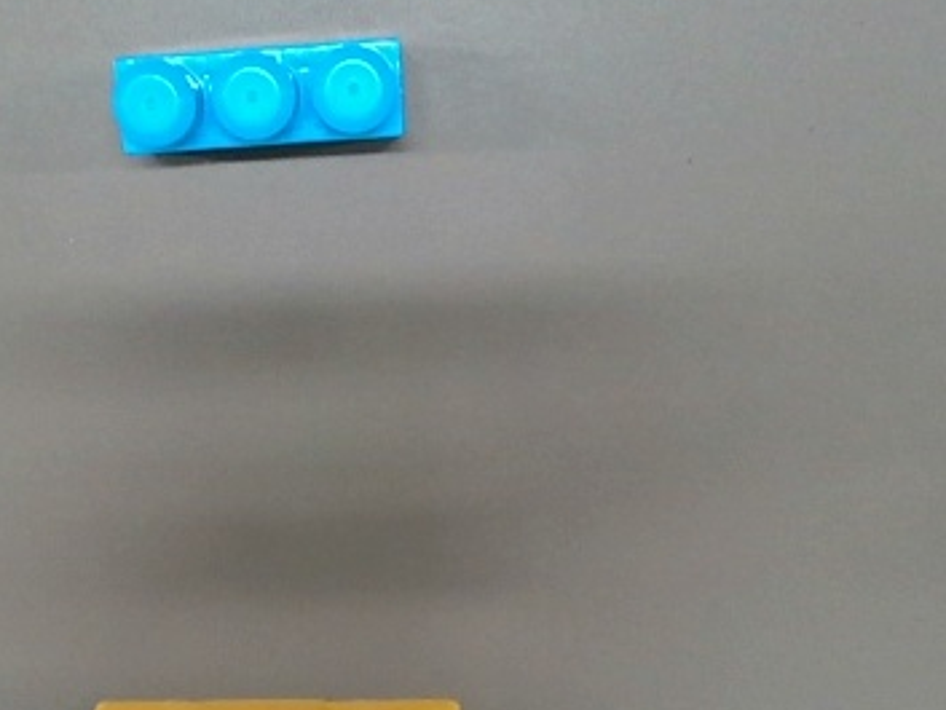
the blue three-stud brick @ [269, 95] breadth (millimetres): 31
true length of the blue three-stud brick @ [269, 95] (millimetres): 91
